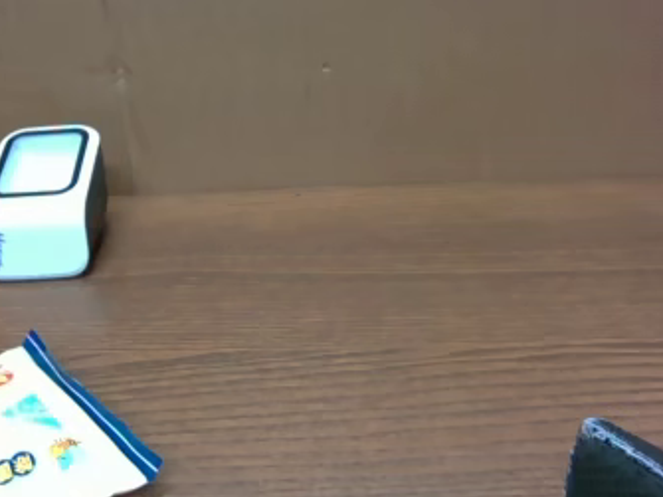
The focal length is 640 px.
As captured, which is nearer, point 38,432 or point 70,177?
point 38,432

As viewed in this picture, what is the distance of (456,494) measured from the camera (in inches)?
12.45

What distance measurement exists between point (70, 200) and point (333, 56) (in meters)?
0.270

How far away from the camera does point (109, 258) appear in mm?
519

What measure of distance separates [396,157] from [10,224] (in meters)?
0.359

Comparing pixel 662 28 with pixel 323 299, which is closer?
pixel 323 299

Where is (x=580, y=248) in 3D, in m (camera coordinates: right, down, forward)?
(0.192, -0.001, 0.527)

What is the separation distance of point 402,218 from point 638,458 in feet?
1.626

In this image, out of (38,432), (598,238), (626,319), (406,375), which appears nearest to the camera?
(38,432)

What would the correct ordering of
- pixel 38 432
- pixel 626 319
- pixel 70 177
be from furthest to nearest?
pixel 70 177, pixel 626 319, pixel 38 432

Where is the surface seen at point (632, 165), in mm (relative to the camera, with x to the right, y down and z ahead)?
(287, -81, 654)

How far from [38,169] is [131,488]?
302 mm

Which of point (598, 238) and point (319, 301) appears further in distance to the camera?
point (598, 238)

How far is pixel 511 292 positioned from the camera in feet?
1.549

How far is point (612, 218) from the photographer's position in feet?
1.878

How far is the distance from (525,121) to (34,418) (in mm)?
499

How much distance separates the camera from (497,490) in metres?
0.319

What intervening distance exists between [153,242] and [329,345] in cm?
20.6

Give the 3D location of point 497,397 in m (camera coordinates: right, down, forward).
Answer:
(0.091, 0.082, 0.376)

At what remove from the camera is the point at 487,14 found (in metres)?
0.575

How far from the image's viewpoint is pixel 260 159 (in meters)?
0.630

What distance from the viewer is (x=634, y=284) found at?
48.0cm

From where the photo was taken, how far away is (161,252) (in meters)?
0.526
